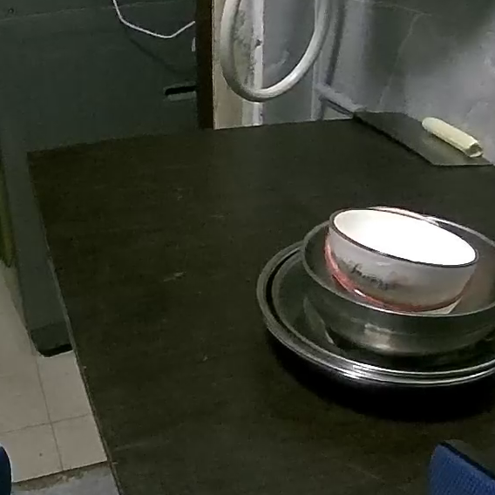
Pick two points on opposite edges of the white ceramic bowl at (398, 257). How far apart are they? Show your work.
Real size ≈ 8.1 cm
Opposite edges: (326, 237), (469, 278)
Size in pixels = √((469 − 326)² + (278 − 237)²) = 149 px
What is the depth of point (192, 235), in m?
0.506
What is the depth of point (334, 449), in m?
0.313
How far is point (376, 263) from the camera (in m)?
0.324
